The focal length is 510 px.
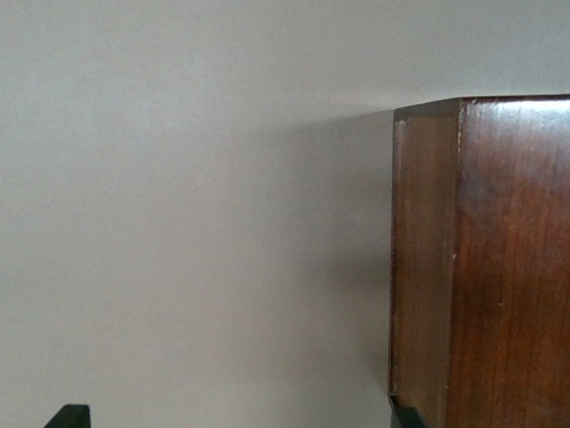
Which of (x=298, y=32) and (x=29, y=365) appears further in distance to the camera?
(x=29, y=365)

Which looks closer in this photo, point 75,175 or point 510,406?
point 510,406

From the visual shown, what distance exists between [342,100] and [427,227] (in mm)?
190

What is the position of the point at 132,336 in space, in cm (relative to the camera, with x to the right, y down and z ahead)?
(-18.7, 14.9, 61.1)

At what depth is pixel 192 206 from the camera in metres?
0.587

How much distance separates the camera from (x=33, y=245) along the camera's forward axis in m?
0.592

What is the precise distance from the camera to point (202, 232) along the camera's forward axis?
0.592 m

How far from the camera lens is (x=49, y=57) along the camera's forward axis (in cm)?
56.1

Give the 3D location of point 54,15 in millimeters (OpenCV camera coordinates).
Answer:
(-250, -215, 554)

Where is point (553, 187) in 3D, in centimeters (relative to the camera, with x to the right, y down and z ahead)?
(19.3, -1.9, 37.2)

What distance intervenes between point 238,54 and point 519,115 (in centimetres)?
31.0

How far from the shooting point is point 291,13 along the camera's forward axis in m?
0.556

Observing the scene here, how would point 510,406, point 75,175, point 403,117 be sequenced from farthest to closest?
point 75,175
point 403,117
point 510,406

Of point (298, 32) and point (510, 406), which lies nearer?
point (510, 406)

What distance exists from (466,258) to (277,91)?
0.954 feet

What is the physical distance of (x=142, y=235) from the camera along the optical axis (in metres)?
0.592

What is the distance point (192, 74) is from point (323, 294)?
29.1 centimetres

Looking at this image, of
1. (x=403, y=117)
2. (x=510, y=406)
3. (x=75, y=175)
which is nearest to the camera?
(x=510, y=406)

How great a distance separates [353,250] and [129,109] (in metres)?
0.300

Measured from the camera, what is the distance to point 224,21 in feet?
1.827

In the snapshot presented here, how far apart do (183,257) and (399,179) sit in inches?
10.30

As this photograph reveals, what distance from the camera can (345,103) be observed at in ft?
1.872

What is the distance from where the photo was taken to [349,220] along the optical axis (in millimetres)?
591
